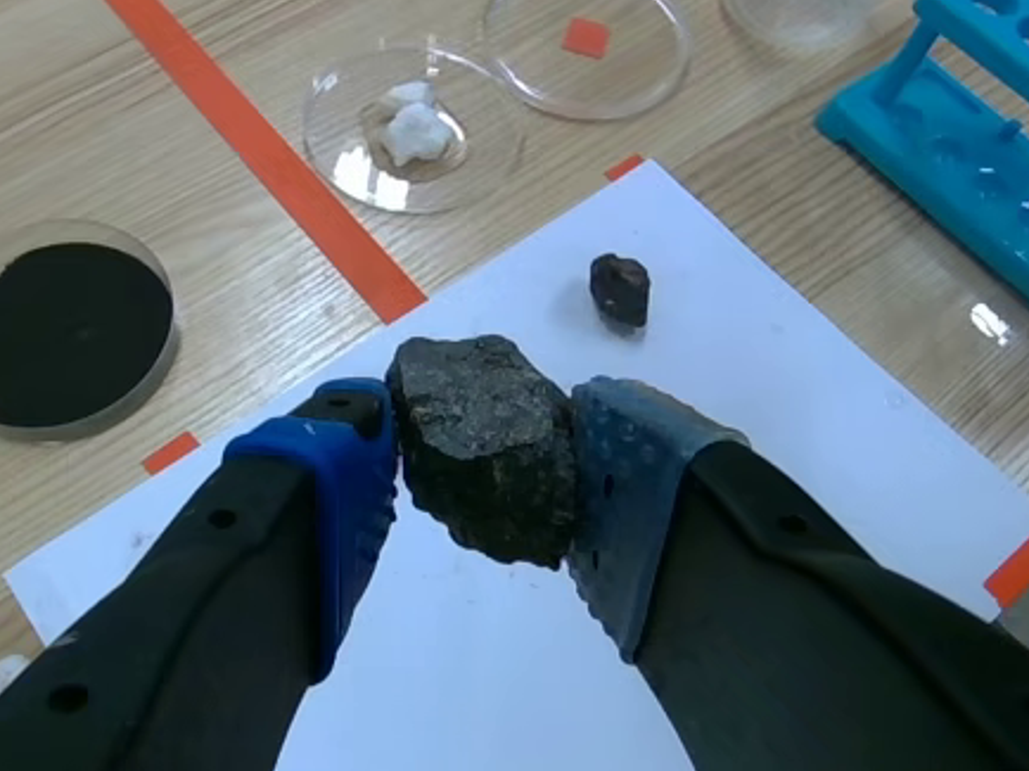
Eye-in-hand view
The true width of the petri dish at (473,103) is 9.1 cm.
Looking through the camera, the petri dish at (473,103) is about 40.0 cm away.
